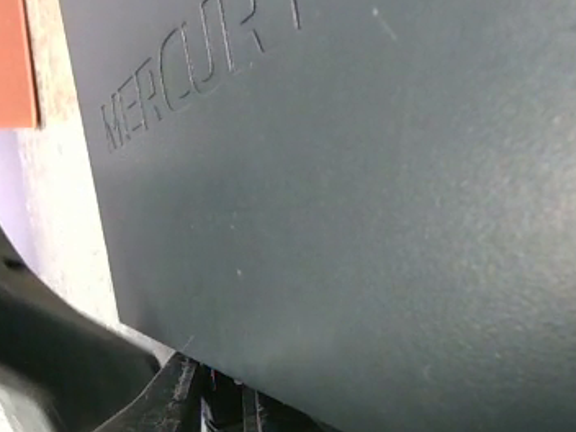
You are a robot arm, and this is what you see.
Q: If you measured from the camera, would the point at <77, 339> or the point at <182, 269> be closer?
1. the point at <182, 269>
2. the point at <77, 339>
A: 1
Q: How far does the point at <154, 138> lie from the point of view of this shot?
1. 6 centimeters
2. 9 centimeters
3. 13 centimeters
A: 3
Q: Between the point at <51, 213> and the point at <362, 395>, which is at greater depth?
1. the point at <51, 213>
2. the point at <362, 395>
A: 1
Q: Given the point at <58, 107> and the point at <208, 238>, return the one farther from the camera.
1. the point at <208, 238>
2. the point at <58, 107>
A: 2
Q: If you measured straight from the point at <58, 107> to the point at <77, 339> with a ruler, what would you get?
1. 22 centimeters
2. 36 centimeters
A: 1
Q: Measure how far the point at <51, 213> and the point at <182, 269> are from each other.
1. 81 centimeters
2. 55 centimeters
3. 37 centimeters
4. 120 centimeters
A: 3
